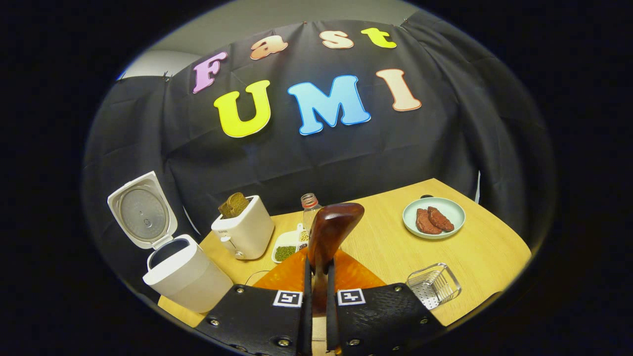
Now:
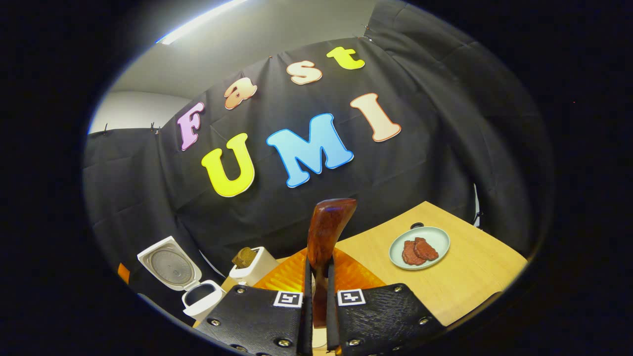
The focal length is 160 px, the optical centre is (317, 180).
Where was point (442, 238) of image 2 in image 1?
[457, 211]
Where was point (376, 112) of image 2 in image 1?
[400, 85]
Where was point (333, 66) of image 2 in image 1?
[365, 41]
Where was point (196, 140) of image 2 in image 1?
[211, 84]
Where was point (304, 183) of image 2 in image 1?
[316, 132]
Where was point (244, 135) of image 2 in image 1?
[266, 82]
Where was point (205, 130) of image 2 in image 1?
[223, 76]
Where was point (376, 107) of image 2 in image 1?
[401, 81]
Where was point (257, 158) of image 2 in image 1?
[275, 104]
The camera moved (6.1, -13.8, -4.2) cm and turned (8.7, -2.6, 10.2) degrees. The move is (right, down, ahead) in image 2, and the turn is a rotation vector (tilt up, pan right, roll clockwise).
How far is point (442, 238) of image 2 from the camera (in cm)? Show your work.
In image 1: (457, 211)
Lens distortion: too large to triangulate
Estimated depth ≈ 34.7 cm
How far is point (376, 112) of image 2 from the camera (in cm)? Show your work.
In image 1: (400, 85)
Lens distortion: too large to triangulate
Estimated depth ≈ 69.6 cm
